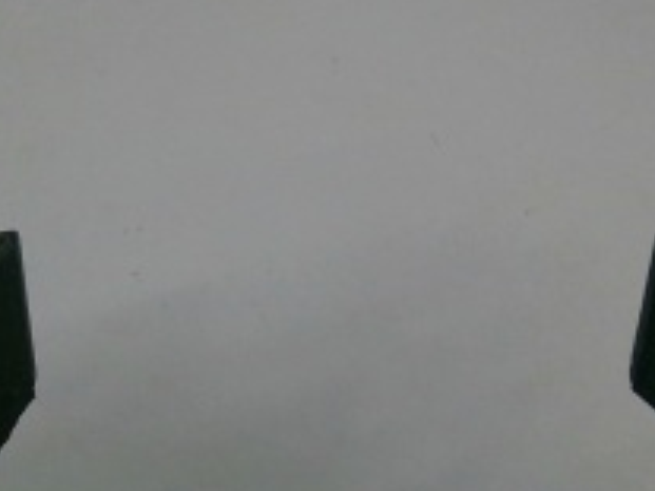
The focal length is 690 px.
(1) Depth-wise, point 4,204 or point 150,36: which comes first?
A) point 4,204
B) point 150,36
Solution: A
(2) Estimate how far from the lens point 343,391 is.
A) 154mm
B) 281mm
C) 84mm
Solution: A
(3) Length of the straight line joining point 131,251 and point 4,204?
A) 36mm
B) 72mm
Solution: A
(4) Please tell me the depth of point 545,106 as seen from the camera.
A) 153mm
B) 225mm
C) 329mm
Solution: B
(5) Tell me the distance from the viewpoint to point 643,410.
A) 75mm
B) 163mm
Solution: B
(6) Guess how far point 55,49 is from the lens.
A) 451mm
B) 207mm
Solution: B
